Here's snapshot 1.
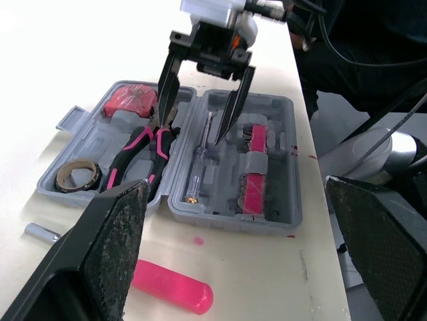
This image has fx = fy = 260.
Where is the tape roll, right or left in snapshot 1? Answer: left
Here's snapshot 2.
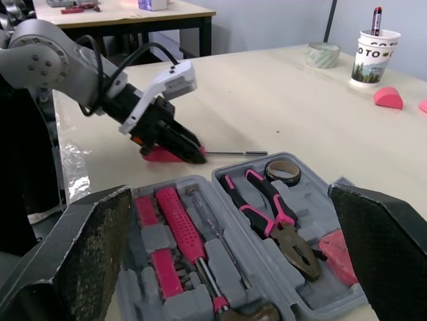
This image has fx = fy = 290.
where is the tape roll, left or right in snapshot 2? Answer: right
